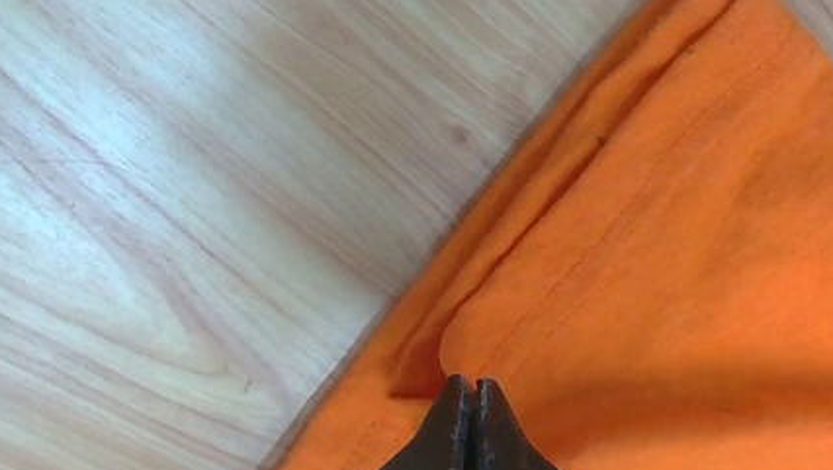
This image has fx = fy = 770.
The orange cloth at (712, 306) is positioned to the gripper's right.
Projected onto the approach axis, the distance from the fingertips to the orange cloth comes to 3.3cm.
